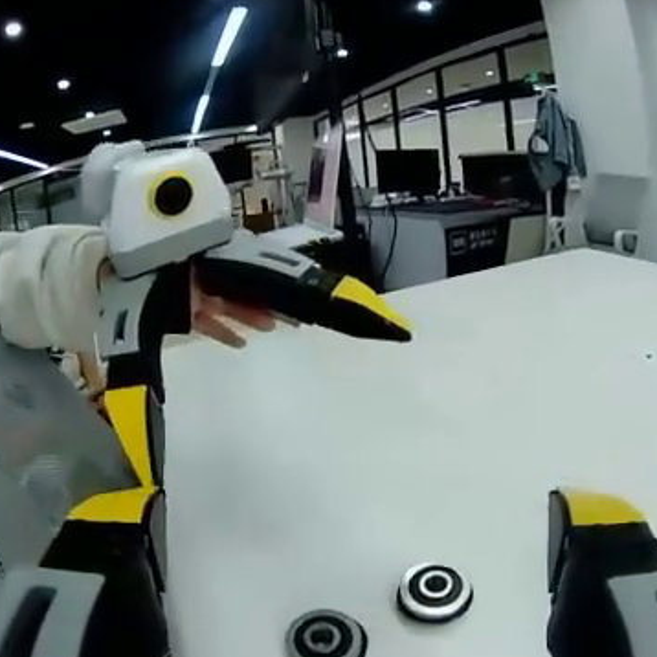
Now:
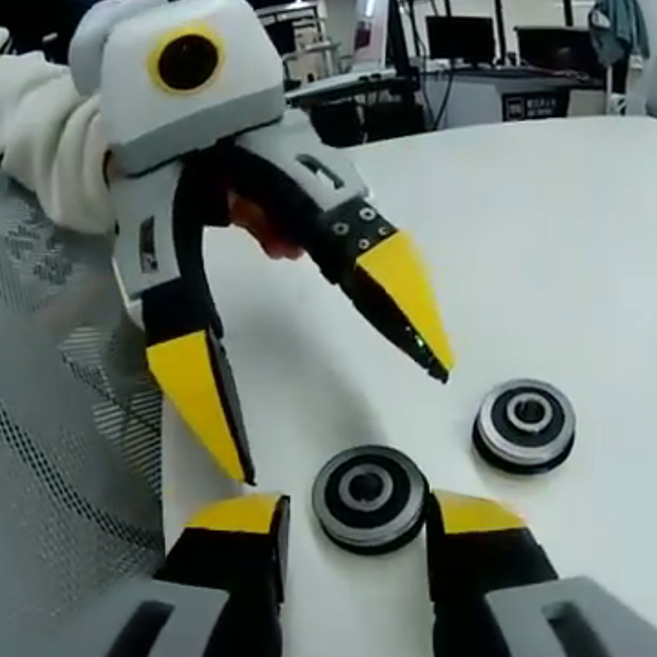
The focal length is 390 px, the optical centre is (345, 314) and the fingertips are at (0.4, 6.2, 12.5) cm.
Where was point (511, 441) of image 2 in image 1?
[422, 604]
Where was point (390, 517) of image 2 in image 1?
[340, 655]
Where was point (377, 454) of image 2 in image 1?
[329, 615]
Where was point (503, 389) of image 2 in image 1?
[417, 569]
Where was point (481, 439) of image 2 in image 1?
[402, 601]
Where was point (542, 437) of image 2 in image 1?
[445, 600]
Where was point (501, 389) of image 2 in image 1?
[416, 569]
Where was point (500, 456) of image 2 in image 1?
[415, 613]
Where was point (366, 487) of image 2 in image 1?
[322, 637]
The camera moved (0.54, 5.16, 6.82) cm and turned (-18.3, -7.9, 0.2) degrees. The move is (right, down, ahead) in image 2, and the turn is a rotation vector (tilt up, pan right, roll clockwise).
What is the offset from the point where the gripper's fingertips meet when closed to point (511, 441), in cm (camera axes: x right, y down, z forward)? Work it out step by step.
Same point in image 1: (422, 604)
Lens distortion: large, but it has little effect on this depth
Corrected for the turn = (422, 604) rotated by (18.3, 7.9, -0.2) degrees = (464, 449)
Disparity in x = 464 - 511 = -47 px
Pixels from centre = 464 - 345 = 119 px
Depth = (focal length * move right - pixels from centre * move ahead) / disparity = (390 * 0.54 - 119 * 6.82) / (-47) = (210.6 - 811.58) / (-47) = -600.98 / (-47) = 12.8 cm
Right of the camera ~ 6.0 cm
Down from the camera ~ 4.7 cm
From the fingertips = (right, down, depth) - fingertips = (6.0, 4.7, 12.8) - (0.4, 6.2, 12.5) = (5.6, -1.5, 0.3) cm
Would the fingertips close on that exact spot? no
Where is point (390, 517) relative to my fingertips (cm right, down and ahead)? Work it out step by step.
Same point in image 1: (340, 655)
Lens distortion: too large to triangulate
Estimated depth ~ 12.2 cm
Right of the camera ~ 1.5 cm
Down from the camera ~ 7.1 cm
From the fingertips = (right, down, depth) - fingertips = (1.5, 7.1, 12.2) - (0.4, 6.2, 12.5) = (1.1, 0.9, -0.3) cm
Would the fingertips close on that exact spot? yes
